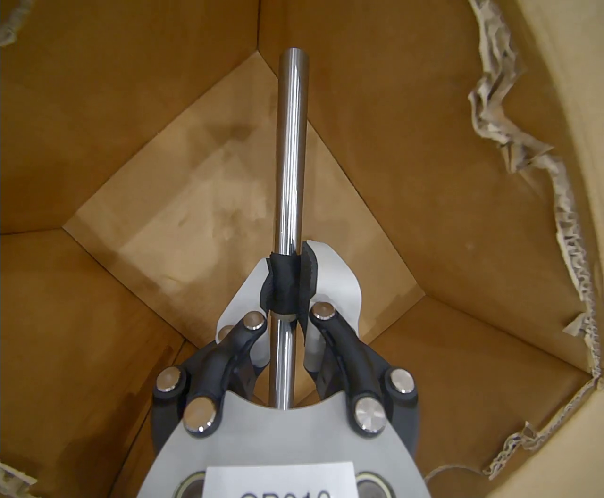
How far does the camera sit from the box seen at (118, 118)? 13.3 cm
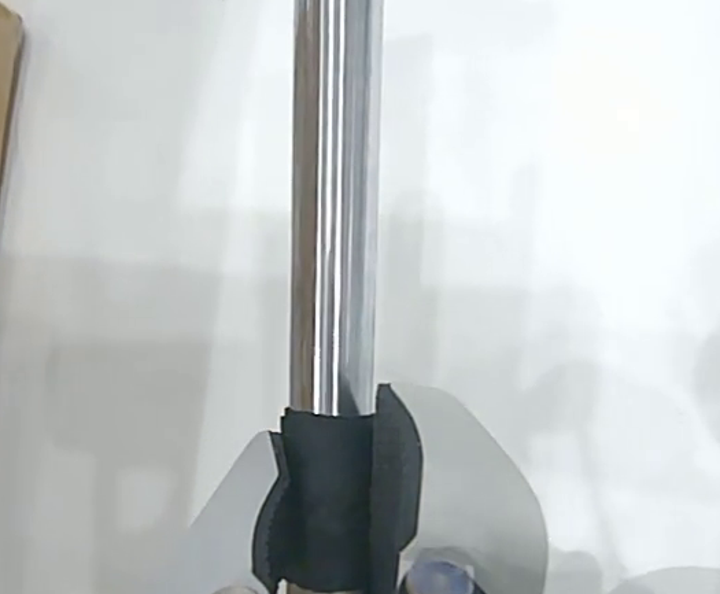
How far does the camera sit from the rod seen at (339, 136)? 11.2 cm
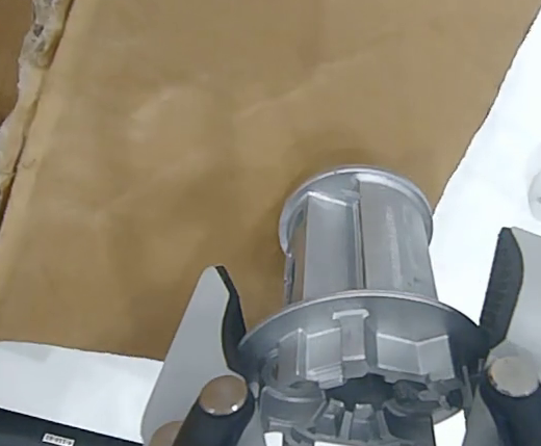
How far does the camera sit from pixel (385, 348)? 9.2 cm
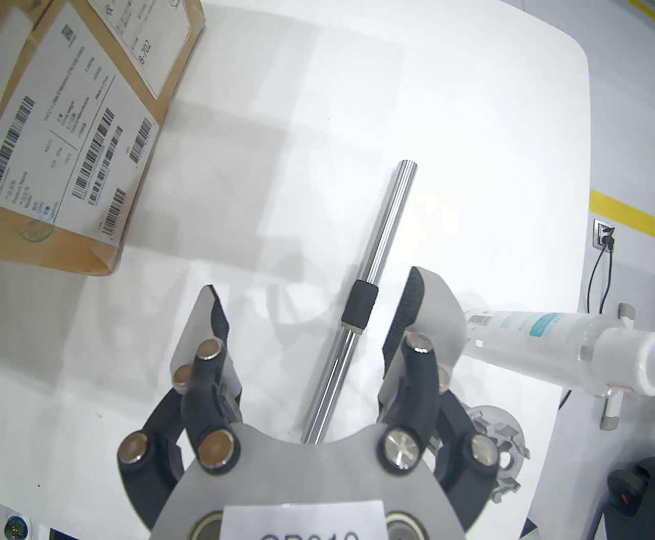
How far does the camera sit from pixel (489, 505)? 18.8 cm
